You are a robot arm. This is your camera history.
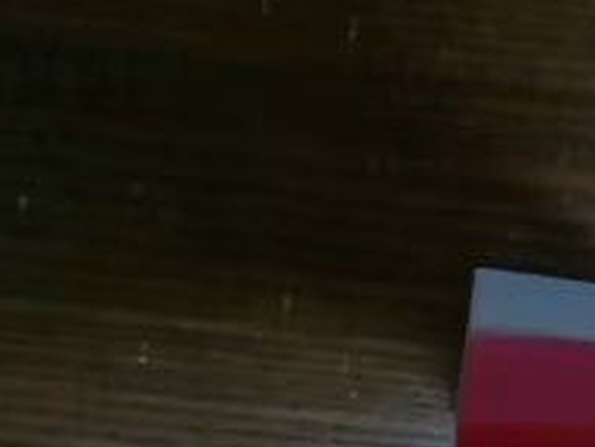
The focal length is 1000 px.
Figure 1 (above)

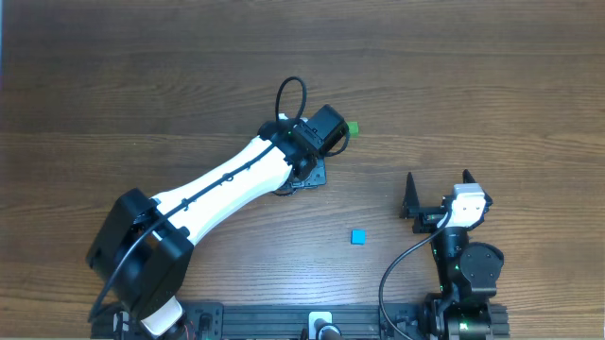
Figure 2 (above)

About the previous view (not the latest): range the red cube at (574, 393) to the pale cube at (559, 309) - 0.03 m
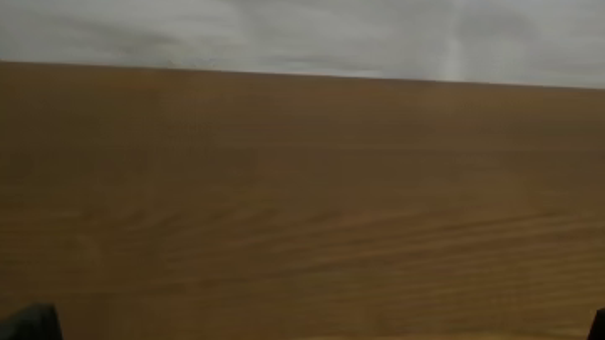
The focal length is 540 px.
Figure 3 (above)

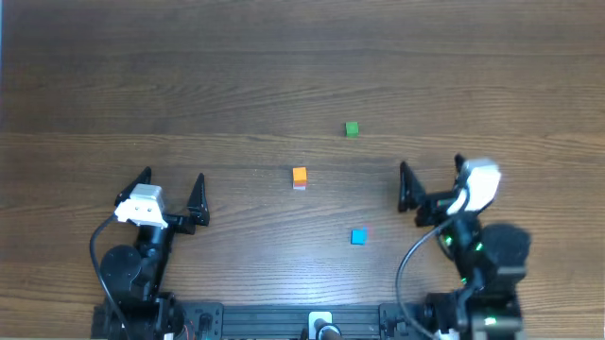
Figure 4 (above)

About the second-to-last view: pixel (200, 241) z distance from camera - 0.38 m
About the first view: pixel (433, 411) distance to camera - 0.16 m
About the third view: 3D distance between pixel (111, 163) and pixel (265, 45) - 0.25 m
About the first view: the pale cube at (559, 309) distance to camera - 0.14 m
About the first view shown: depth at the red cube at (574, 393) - 0.11 m
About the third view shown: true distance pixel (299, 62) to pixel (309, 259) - 0.32 m
